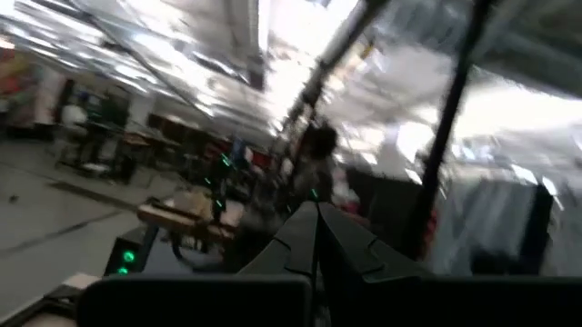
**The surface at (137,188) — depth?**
About 5.17 metres

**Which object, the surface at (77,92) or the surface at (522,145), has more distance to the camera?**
The surface at (77,92)

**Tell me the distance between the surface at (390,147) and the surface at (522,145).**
About 1.66 metres

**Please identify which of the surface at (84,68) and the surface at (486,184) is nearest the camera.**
The surface at (486,184)

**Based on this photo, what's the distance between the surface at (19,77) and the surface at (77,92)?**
About 0.83 metres

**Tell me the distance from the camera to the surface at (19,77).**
About 4.82 metres

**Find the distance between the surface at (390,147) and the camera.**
About 4.62 metres

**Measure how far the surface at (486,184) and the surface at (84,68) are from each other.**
About 6.14 metres

